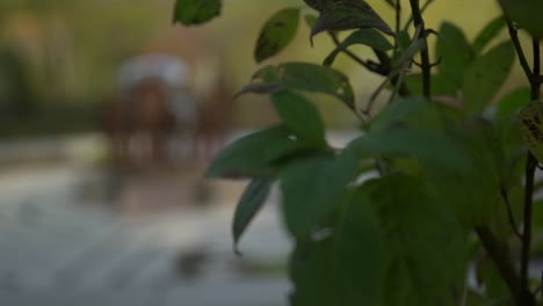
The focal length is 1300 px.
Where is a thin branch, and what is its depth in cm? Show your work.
Position in the image: (527, 219)
Edge pixels: (523, 286), (530, 153)
Size in pixels = √((530 − 523)² + (286 − 153)²) = 133 px
True size ≈ 10.4 cm
Depth = focal length × true size ÷ size in pixels = 1300 × 10.4 ÷ 133 = 101.7 cm
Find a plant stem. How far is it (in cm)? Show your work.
Position in the image: (375, 66)
Edge pixels: (330, 34), (410, 92)
Size in pixels = √((410 − 330)² + (92 − 34)²) = 99 px
True size ≈ 8.0 cm
Depth = focal length × true size ÷ size in pixels = 1300 × 8.0 ÷ 99 = 105.1 cm
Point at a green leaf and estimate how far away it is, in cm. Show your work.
Position in the image: (414, 147)
Edge pixels: (353, 140), (470, 157)
Size in pixels = √((470 − 353)² + (157 − 140)²) = 118 px
True size ≈ 6.7 cm
Depth = focal length × true size ÷ size in pixels = 1300 × 6.7 ÷ 118 = 73.8 cm
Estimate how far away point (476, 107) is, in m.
1.119
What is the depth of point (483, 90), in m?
1.109
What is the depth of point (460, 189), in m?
0.834
